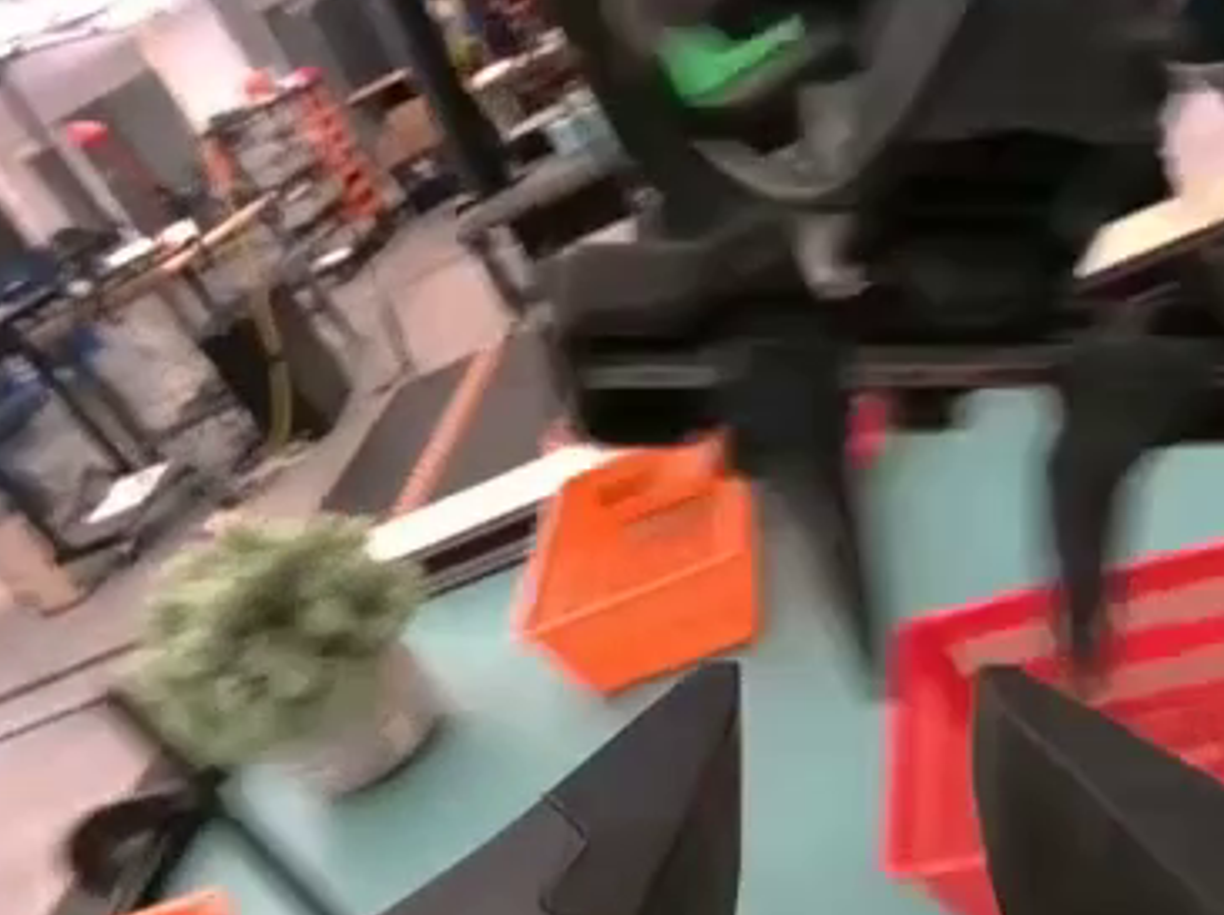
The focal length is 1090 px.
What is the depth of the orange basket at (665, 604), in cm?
54.1
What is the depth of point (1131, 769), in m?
0.08
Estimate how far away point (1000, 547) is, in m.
0.50
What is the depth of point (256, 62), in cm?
410.6
